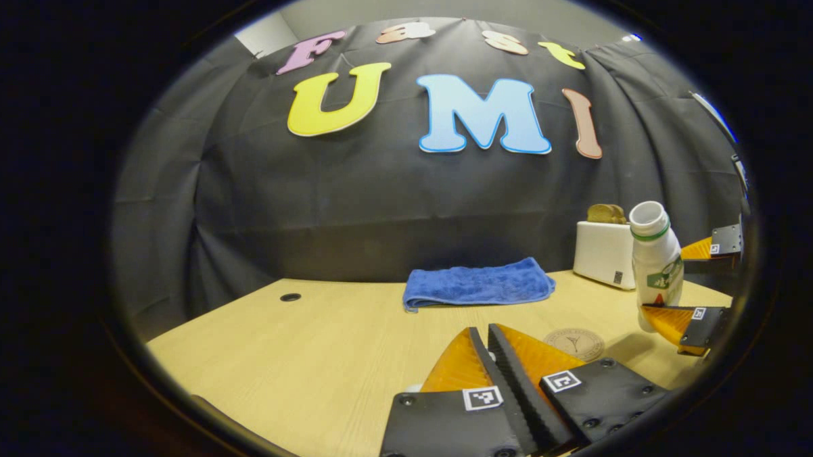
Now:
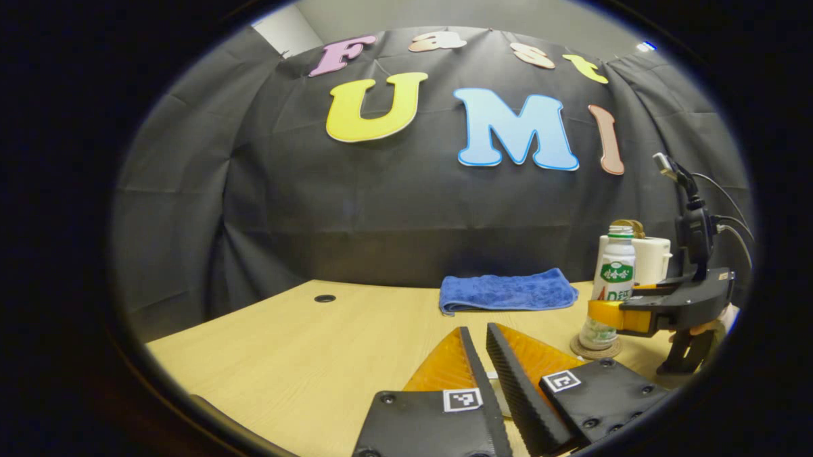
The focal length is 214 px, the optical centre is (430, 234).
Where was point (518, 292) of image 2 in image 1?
[488, 284]
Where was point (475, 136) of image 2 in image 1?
[437, 122]
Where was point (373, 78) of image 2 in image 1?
[337, 71]
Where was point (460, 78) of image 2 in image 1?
[426, 65]
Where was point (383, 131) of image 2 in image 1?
[343, 122]
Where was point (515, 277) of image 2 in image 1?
[486, 268]
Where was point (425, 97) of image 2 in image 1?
[388, 86]
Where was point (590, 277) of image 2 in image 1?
[569, 266]
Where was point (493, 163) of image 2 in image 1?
[457, 149]
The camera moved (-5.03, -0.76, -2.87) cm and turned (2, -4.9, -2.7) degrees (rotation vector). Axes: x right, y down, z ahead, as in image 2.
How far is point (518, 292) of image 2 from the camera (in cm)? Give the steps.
Same point in image 1: (488, 284)
Lens distortion: too large to triangulate
Depth by eye: about 48.3 cm
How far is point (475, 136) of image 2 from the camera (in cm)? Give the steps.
Same point in image 1: (437, 122)
Lens distortion: too large to triangulate
Depth by eye: about 58.0 cm
